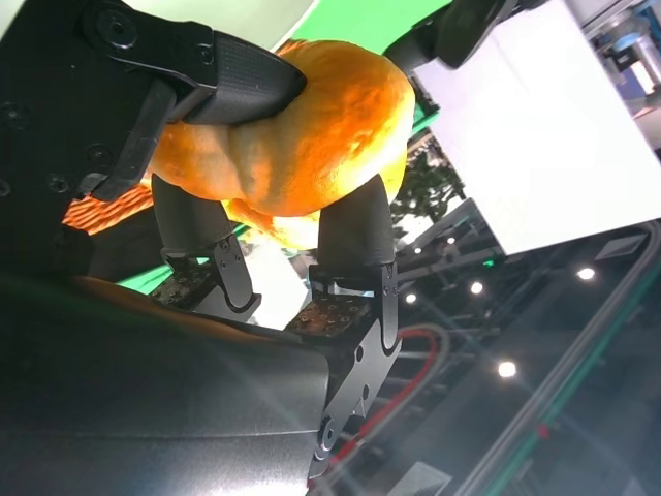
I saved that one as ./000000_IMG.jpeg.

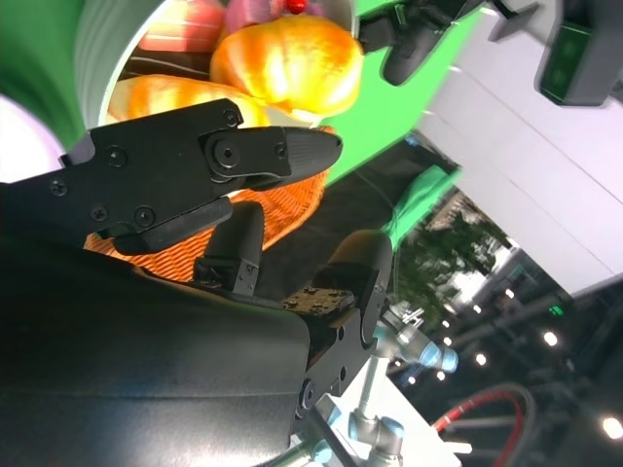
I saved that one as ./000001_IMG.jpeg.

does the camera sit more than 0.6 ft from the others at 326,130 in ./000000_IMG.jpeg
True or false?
False
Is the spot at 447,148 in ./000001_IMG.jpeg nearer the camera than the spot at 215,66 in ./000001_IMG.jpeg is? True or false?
False
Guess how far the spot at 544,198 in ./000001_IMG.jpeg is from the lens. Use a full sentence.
Looking through the camera, the spot at 544,198 in ./000001_IMG.jpeg is about 7.2 ft away.
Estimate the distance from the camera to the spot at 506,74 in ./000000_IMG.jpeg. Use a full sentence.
Seen from the camera, the spot at 506,74 in ./000000_IMG.jpeg lies at a depth of 6.7 ft.
